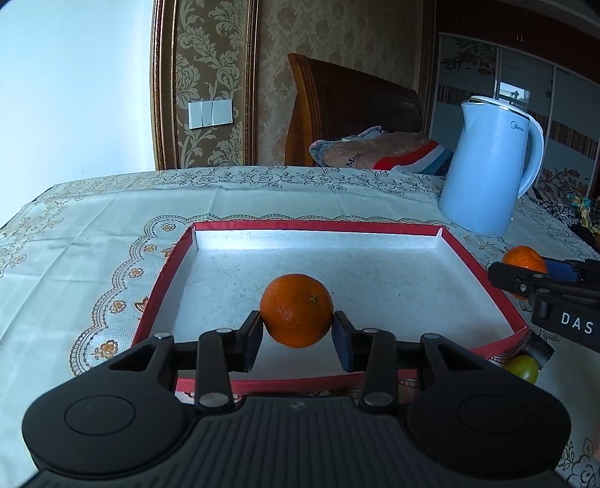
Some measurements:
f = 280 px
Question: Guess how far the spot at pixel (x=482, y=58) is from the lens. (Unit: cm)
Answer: about 226.8 cm

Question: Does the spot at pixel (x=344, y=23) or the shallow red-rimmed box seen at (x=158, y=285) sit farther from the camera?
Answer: the spot at pixel (x=344, y=23)

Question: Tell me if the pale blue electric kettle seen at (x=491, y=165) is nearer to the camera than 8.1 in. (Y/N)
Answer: N

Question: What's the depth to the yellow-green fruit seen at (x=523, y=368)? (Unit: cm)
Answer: about 15.7 cm

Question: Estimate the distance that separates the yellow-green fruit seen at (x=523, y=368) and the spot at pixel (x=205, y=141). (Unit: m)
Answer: about 0.989 m

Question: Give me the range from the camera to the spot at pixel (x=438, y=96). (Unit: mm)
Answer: about 2912 mm

